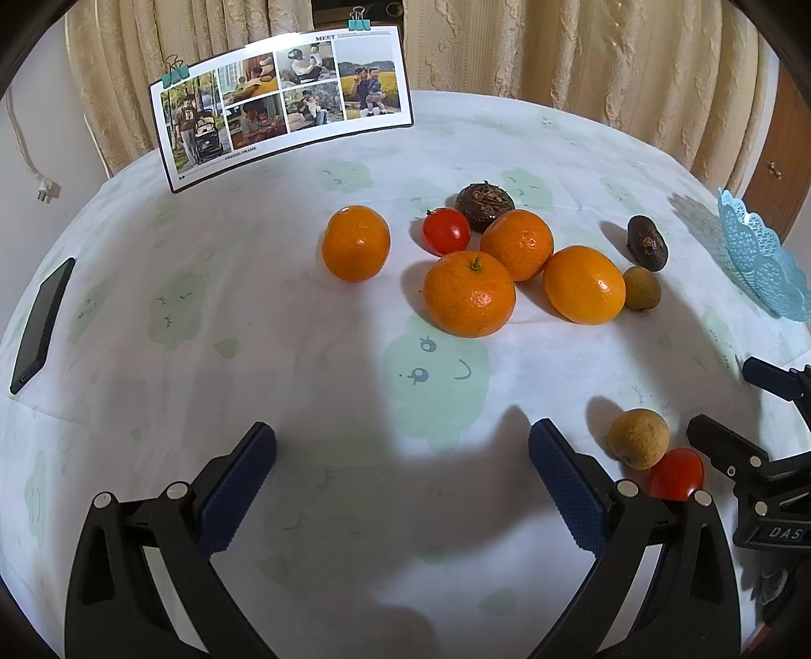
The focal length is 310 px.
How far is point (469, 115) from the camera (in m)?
0.350
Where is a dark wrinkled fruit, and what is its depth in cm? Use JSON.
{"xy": [484, 206], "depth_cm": 17.5}
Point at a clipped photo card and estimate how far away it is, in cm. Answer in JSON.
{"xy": [284, 102], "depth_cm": 25.0}
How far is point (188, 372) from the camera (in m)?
0.129
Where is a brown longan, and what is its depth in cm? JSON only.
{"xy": [641, 288], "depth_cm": 13.7}
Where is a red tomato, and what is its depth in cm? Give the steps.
Location: (446, 231)
Edges: (421, 237), (470, 225)
Size in the image = sqrt((470 - 421)**2 + (237 - 225)**2) = 50 px
Actual size ~ 2.8 cm
Depth = focal length * actual size / size in the image = 310 * 2.8 / 50 = 17.4 cm
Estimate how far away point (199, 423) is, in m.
0.114
